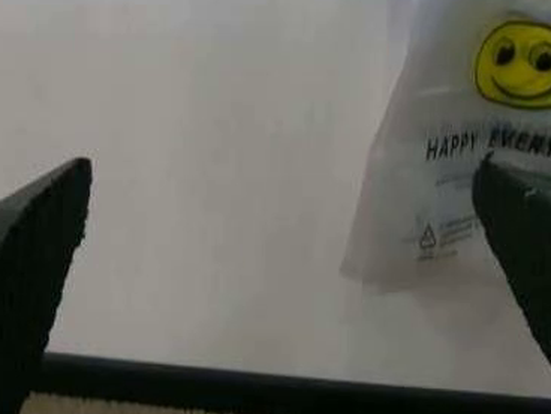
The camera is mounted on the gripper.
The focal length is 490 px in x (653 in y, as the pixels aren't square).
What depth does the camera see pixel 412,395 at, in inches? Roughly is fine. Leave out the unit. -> 24
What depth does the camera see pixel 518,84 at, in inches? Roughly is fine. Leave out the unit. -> 18
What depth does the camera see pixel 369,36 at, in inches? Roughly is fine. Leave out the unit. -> 19
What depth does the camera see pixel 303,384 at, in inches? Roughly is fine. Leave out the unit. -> 24
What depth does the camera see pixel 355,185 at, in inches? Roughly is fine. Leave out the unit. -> 21
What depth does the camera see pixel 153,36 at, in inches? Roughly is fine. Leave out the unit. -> 19
